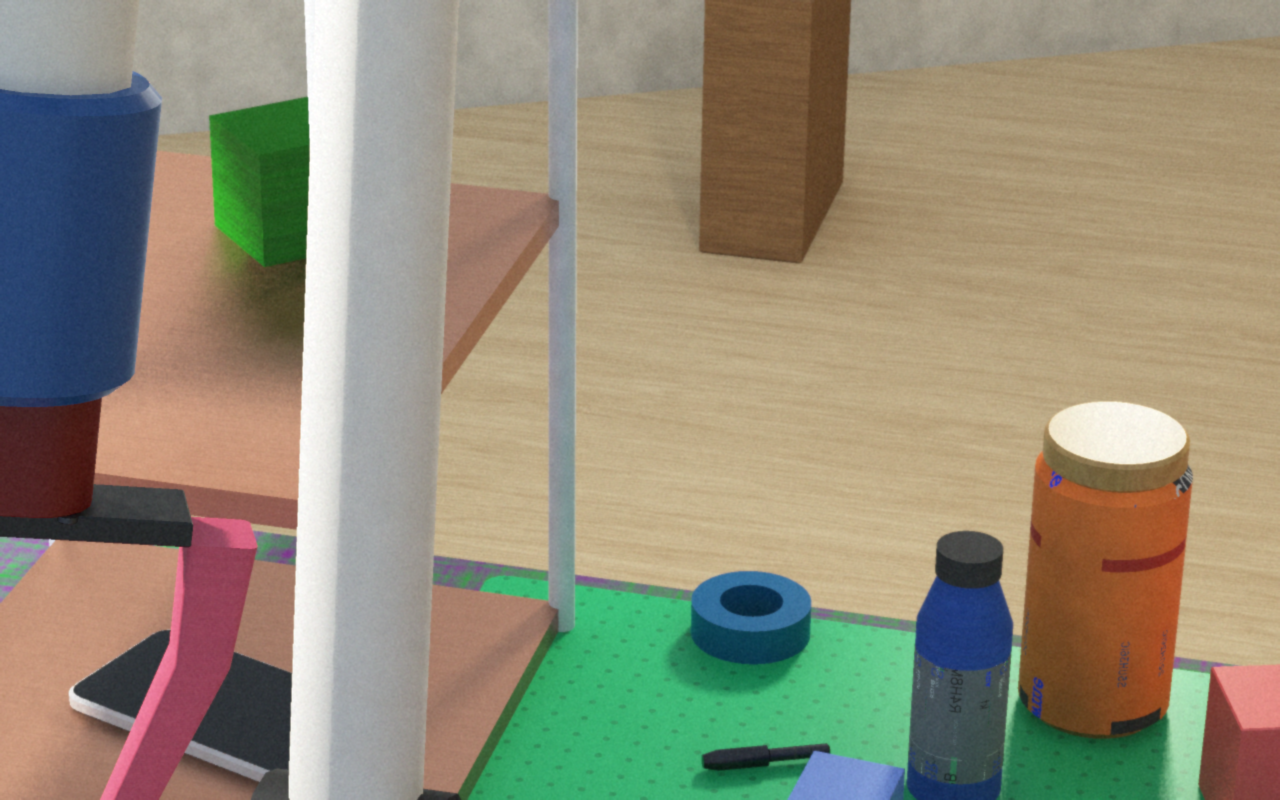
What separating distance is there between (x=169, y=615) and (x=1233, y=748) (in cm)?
52.8

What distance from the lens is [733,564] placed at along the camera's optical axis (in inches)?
138.50

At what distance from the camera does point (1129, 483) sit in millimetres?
1428

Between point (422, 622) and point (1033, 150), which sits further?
point (1033, 150)

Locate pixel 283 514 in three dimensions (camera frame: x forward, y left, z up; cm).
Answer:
(120.7, 13.8, -4.4)

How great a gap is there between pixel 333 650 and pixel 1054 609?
0.53 m

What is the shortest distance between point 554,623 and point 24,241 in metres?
0.92

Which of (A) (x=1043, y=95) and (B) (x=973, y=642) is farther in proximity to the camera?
(A) (x=1043, y=95)

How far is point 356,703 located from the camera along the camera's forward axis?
3.389 ft

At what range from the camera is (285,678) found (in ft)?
4.89

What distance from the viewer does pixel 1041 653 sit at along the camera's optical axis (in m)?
1.48

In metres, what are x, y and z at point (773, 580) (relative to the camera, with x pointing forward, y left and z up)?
(1.587, -0.068, -0.092)

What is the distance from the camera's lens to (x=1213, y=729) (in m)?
1.43

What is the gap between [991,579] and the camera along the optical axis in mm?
1393

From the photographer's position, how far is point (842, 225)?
4.39 metres

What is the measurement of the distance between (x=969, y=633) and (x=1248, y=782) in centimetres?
14.1

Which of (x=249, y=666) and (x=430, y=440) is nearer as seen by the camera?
(x=430, y=440)

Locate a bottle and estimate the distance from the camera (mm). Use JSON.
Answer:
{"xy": [961, 674], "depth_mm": 1403}
